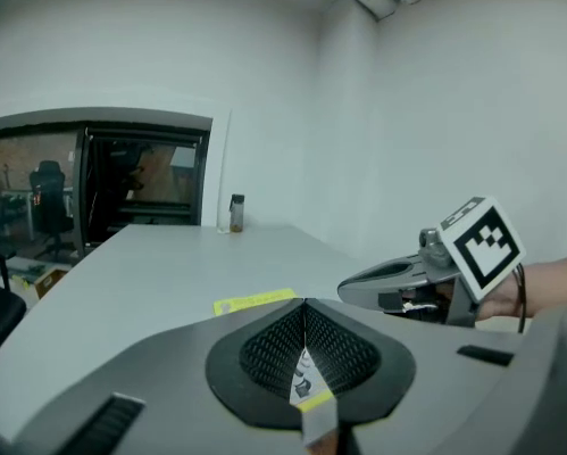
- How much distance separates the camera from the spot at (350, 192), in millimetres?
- 846 millimetres.
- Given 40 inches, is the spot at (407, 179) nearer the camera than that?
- Yep.
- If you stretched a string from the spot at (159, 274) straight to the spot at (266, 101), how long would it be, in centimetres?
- 104.4 centimetres.
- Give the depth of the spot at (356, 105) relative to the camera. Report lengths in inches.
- 28.8 inches.
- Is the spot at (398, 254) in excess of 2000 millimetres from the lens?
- Nope.
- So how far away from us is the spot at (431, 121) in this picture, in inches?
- 20.9 inches.
